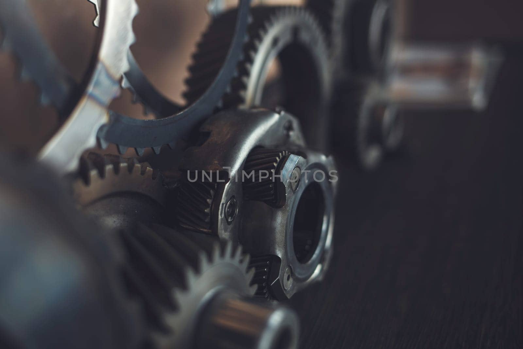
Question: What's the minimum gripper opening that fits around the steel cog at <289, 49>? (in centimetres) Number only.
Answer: 10.2

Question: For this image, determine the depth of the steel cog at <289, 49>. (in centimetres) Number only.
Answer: 53.8

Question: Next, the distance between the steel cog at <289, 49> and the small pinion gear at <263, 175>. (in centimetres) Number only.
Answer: 17.4

